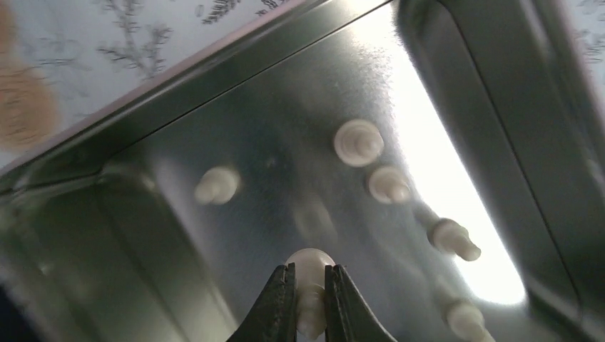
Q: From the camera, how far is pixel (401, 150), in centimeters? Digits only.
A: 13.9
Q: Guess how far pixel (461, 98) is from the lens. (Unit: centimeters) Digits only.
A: 13.5
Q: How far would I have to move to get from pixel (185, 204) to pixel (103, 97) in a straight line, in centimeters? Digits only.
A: 6.4
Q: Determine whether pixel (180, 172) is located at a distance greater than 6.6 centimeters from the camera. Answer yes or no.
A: Yes.
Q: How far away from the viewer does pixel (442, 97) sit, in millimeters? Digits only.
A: 135
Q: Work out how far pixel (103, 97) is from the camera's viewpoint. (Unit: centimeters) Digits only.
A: 14.5
